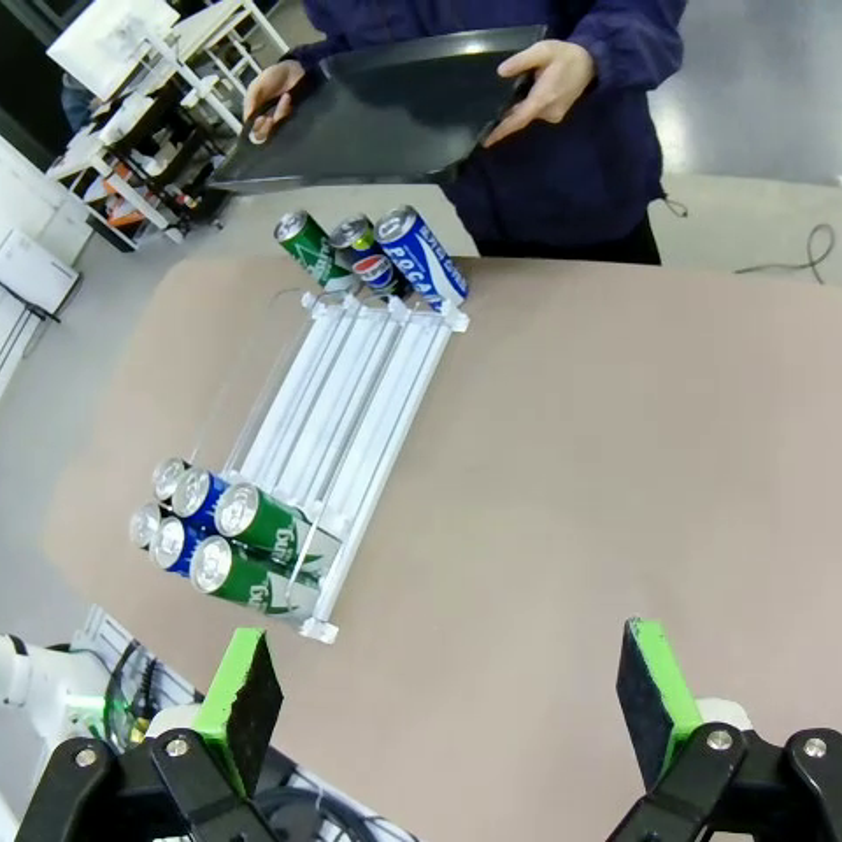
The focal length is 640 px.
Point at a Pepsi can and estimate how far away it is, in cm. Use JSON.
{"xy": [353, 237], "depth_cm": 68.3}
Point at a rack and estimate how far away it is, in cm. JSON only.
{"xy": [323, 434], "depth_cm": 72.1}
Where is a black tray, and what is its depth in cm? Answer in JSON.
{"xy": [397, 113], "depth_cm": 55.6}
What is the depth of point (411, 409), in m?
0.678
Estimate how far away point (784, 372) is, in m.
0.520
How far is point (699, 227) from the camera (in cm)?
171.3
